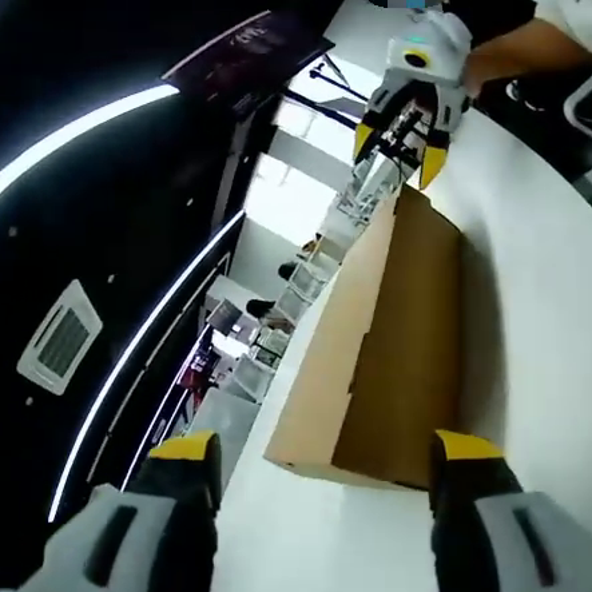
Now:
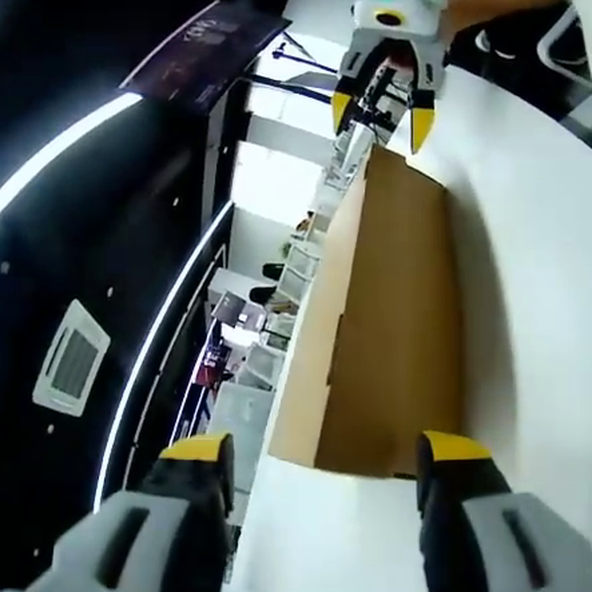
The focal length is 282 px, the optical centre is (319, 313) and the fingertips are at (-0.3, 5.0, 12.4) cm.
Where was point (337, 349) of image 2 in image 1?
[360, 362]
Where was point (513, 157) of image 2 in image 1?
[527, 209]
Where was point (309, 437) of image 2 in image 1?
[324, 439]
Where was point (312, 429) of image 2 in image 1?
[328, 432]
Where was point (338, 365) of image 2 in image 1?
[360, 377]
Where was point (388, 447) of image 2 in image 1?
[392, 454]
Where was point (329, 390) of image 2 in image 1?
[350, 398]
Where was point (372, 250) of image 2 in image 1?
[390, 279]
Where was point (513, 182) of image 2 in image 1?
[525, 233]
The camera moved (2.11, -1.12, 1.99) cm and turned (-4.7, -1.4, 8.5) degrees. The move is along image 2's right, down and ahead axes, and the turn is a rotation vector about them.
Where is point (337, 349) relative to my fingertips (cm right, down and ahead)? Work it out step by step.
Match in image 1: (360, 362)
Lens distortion: small
With the camera's turn undone = (360, 362) rotated by (4.7, 1.4, -8.5) degrees = (372, 332)
Disparity in x = 372 − 337 = 35 px
Pixels from centre = 372 − 319 = 53 px
Depth = (focal length × move right − pixels from centre × move ahead) ÷ disparity = (282 × 2.11 − 53 × 1.99) ÷ 35 = (595.02 − 105.47) ÷ 35 = 489.55 ÷ 35 = 14.0 cm
Right of the camera = (x − centre x) × depth ÷ focal length = (337 − 319) × 14.0 ÷ 282 = 0.9 cm
Down from the camera = (y − centre y) × depth ÷ focal length = (349 − 313) × 14.0 ÷ 282 = 1.8 cm
Offset = (right, down, depth) − fingertips = (0.9, 1.8, 14.0) − (-0.3, 5.0, 12.4) = (1.2, -3.2, 1.6) cm
If I closed now, would that point be between the fingertips? no
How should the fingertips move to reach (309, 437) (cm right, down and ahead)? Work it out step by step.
Match in image 1: (324, 439)
Lens distortion: small
With the camera's turn undone = (324, 439) rotated by (4.7, 1.4, -8.5) degrees = (347, 410)
Disparity in x = 347 − 309 = 38 px
Pixels from centre = 347 − 319 = 28 px
Depth = (focal length × move right − pixels from centre × move ahead) ÷ disparity = (282 × 2.11 − 28 × 1.99) ÷ 38 = (595.02 − 55.72) ÷ 38 = 539.3 ÷ 38 = 14.2 cm
Right of the camera ≈ -0.6 cm
Down from the camera ≈ 6.7 cm
Offset = (right, down, depth) − fingertips = (-0.6, 6.7, 14.2) − (-0.3, 5.0, 12.4) = (-0.3, 1.7, 1.8) cm
If I closed now, would that point be between the fingertips? no
